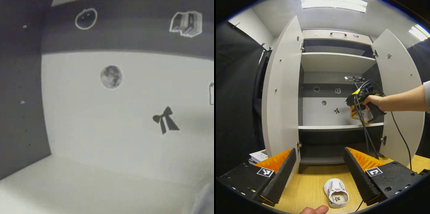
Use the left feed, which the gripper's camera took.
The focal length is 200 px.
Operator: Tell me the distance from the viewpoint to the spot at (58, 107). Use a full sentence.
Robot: The range from the camera to the spot at (58, 107) is 381 millimeters.
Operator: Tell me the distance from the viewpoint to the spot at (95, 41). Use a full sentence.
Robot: The range from the camera to the spot at (95, 41) is 308 millimeters.
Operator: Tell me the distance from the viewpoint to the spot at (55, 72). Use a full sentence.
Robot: The range from the camera to the spot at (55, 72) is 362 millimeters.
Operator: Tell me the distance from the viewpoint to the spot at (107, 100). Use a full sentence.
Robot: The range from the camera to the spot at (107, 100) is 324 millimeters.
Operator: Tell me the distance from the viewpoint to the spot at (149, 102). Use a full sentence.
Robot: The range from the camera to the spot at (149, 102) is 290 millimeters.
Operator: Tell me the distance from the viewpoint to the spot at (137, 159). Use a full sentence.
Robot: The range from the camera to the spot at (137, 159) is 328 millimeters.
